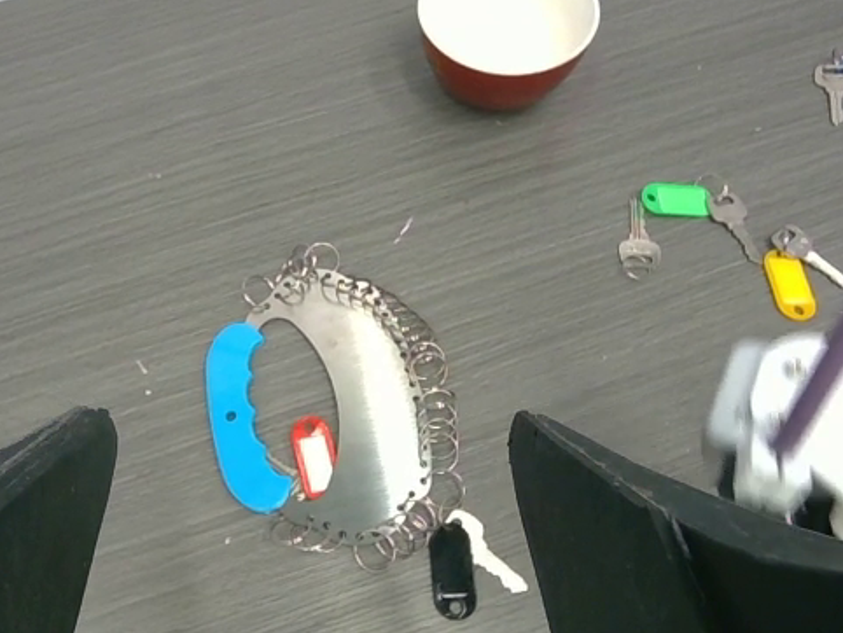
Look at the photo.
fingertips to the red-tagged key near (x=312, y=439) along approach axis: 12.1 cm
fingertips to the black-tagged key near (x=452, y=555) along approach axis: 6.0 cm
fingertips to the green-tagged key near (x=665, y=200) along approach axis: 26.4 cm
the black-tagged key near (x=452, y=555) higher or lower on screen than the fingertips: lower
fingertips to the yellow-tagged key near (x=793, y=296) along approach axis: 19.5 cm
